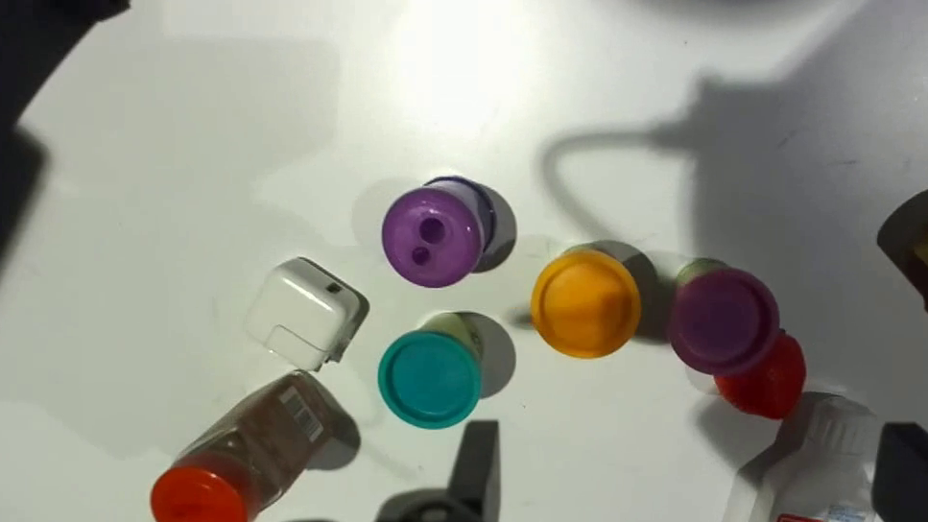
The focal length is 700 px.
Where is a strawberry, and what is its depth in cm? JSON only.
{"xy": [771, 383], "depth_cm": 33.9}
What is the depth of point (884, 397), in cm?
38.9
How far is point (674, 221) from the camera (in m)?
0.363
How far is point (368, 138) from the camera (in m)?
0.358
